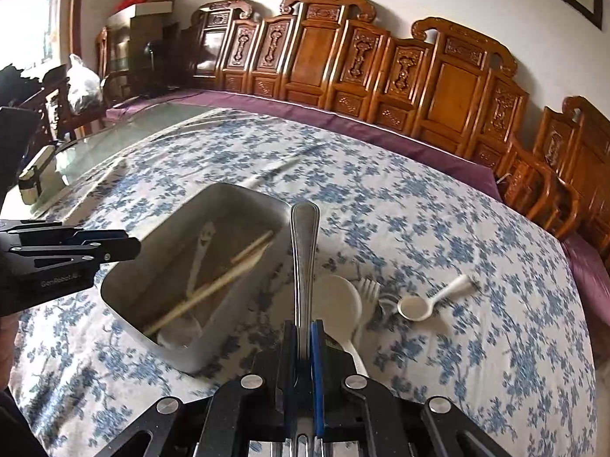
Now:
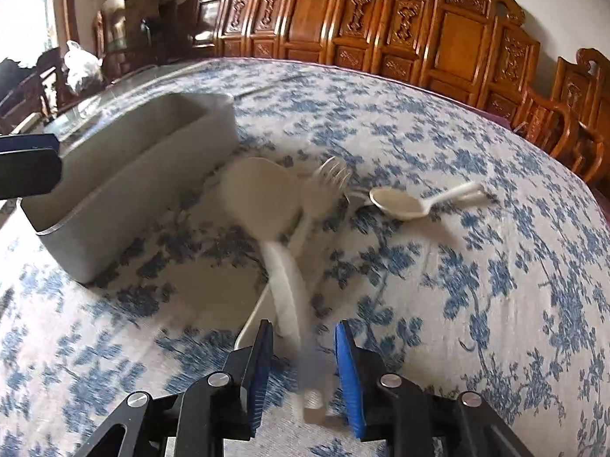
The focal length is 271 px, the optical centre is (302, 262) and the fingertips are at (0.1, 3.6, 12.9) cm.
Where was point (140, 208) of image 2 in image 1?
[234, 315]
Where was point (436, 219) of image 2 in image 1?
[436, 313]
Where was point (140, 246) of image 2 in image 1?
[235, 343]
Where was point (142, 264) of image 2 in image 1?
[242, 358]
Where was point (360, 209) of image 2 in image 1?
[390, 315]
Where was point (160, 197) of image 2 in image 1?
[244, 301]
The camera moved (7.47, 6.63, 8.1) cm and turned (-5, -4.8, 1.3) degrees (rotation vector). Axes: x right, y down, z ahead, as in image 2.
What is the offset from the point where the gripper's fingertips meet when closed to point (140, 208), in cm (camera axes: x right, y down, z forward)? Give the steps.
In image 1: (234, 315)
Lens distortion: too large to triangulate
Depth by eye ≈ 16.4 cm
Right of the camera ≈ -11.5 cm
Down from the camera ≈ -3.8 cm
From the fingertips = (right, down, depth) − fingertips = (-11.5, -3.8, 16.4) − (0.1, 3.6, 12.9) = (-11.6, -7.4, 3.5) cm
Would closing now pinch that exact spot? no
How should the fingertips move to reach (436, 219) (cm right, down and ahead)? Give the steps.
In image 1: (436, 313)
Lens distortion: too large to triangulate
Depth by eye ≈ 19.7 cm
Right of the camera ≈ 10.7 cm
Down from the camera ≈ -3.5 cm
From the fingertips = (right, down, depth) − fingertips = (10.7, -3.5, 19.7) − (0.1, 3.6, 12.9) = (10.6, -7.1, 6.8) cm
Would closing now pinch that exact spot? no
